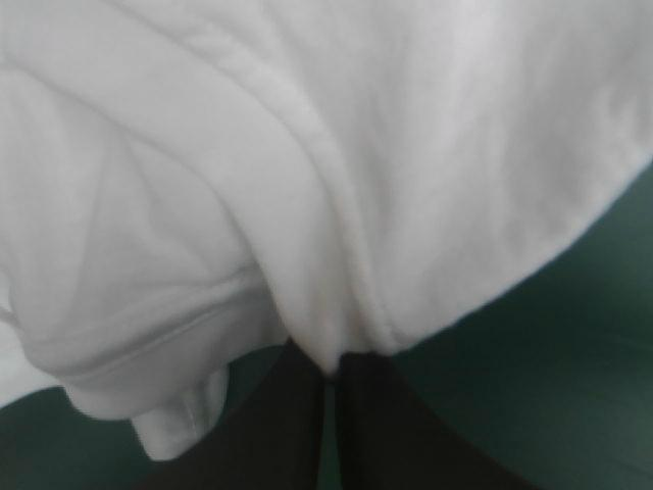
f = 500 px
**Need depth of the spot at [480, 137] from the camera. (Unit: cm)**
10.6 centimeters

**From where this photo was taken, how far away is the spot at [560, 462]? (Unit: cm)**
11.3 centimeters

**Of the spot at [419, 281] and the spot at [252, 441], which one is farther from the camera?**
The spot at [419, 281]

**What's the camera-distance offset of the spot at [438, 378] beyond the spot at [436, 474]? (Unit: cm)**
5.5 centimeters

